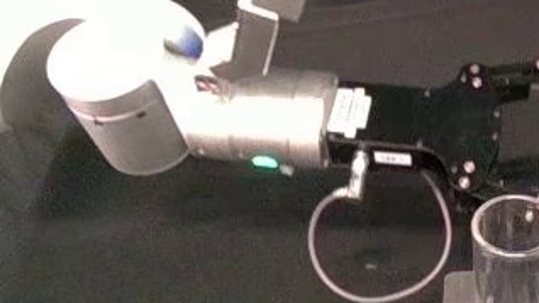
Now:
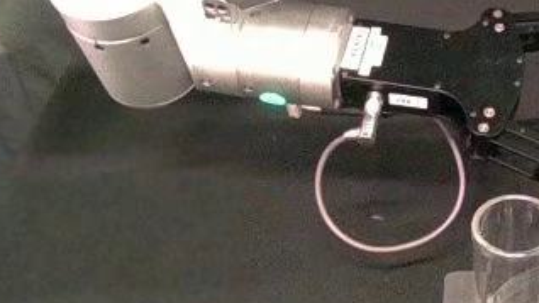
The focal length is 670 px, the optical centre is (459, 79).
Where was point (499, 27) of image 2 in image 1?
[476, 82]
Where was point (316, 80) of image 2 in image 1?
[304, 142]
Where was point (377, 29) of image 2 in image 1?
[360, 90]
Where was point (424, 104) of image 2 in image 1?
[408, 160]
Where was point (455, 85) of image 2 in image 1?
[436, 142]
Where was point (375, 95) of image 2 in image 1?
[361, 155]
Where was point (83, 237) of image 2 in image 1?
[90, 301]
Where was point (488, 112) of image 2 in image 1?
[469, 167]
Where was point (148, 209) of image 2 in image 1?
[150, 269]
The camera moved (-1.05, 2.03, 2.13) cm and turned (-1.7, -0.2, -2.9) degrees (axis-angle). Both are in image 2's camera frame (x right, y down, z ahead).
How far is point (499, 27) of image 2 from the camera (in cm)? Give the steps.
Same point in image 1: (476, 82)
Lens distortion: small
With the camera's turn undone = (476, 82) rotated by (1.7, 0.2, 2.9) degrees = (479, 63)
Disparity in y = 63 - 27 = 36 px
Pixels from centre = 63 - 79 = -16 px
Depth = (focal length * move down - pixels from centre * move ahead) / disparity = (670 * 2.03 - (-16) * 2.13) / 36 = (1360.1 - (-34.08)) / 36 = 1394.18 / 36 = 38.7 cm
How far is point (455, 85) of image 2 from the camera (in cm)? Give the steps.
Same point in image 1: (436, 142)
Lens distortion: small
With the camera's turn undone = (436, 142) rotated by (1.7, 0.2, 2.9) degrees = (436, 121)
Disparity in y = 121 - 85 = 36 px
Pixels from centre = 121 - 79 = 42 px
Depth = (focal length * move down - pixels from centre * move ahead) / disparity = (670 * 2.03 - 42 * 2.13) / 36 = (1360.1 - 89.46) / 36 = 1270.64 / 36 = 35.3 cm
